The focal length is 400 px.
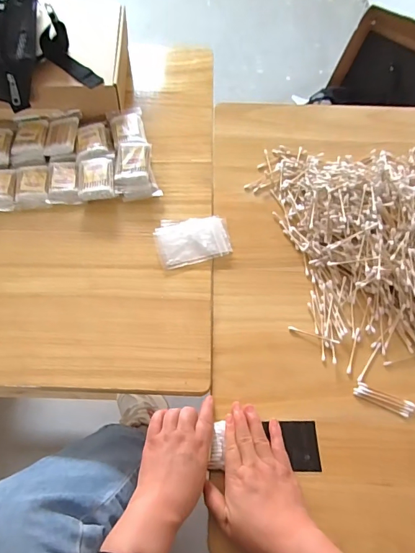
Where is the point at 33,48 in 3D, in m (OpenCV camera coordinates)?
(-0.307, -0.397, 0.721)

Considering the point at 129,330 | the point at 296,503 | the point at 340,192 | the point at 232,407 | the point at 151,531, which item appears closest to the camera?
the point at 151,531

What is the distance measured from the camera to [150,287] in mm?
598

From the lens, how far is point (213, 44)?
1.938m

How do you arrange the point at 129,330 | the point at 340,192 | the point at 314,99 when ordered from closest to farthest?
1. the point at 129,330
2. the point at 340,192
3. the point at 314,99

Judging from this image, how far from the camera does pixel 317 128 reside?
32.07 inches

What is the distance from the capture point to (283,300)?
0.606m

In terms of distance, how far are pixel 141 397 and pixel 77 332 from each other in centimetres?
33.2

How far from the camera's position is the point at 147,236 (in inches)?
25.62

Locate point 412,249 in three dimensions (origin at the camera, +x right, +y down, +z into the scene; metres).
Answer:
(0.288, -0.035, 0.595)

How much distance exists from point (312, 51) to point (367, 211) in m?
1.512

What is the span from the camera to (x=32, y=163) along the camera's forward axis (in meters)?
0.717

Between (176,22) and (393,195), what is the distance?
177.8 centimetres

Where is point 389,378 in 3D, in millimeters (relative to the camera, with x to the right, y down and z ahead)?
(243, 138, 544)

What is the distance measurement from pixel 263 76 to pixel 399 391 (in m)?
1.568

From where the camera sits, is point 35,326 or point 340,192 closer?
point 35,326

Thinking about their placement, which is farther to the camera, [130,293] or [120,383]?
[130,293]

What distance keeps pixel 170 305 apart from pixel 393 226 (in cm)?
34.7

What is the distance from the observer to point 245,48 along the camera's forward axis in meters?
1.931

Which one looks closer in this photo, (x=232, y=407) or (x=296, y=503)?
(x=296, y=503)

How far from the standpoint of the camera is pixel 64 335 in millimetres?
545

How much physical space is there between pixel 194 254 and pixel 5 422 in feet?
2.425

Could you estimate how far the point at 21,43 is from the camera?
725 millimetres
